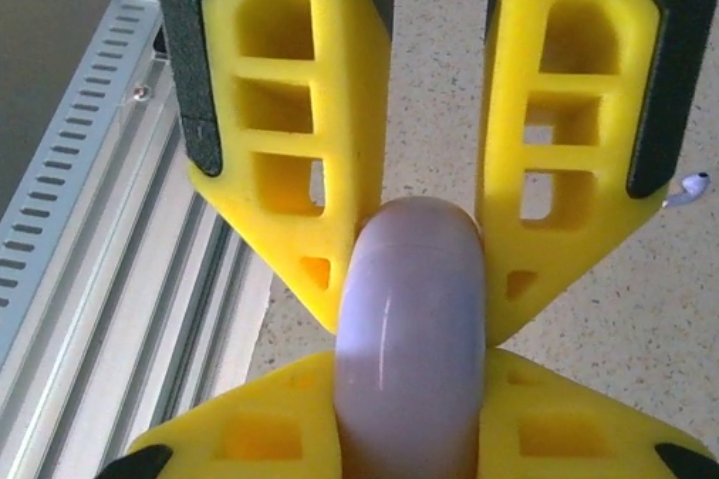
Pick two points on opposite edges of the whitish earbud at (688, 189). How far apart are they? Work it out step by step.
Actual size: about 2.8 cm
Opposite edges: (672, 206), (706, 173)
Size in the image = sqrt((706 - 672)^2 + (206 - 173)^2) = 47 px
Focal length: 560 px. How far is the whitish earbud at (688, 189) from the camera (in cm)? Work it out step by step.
Depth = focal length * actual size / size in the image = 560 * 2.8 / 47 = 33.4 cm
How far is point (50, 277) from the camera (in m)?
0.319
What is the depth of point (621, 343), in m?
0.311
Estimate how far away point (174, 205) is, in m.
0.341
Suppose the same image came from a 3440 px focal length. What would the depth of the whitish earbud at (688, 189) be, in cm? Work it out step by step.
Depth = focal length * actual size / size in the image = 3440 * 2.8 / 47 = 204.9 cm
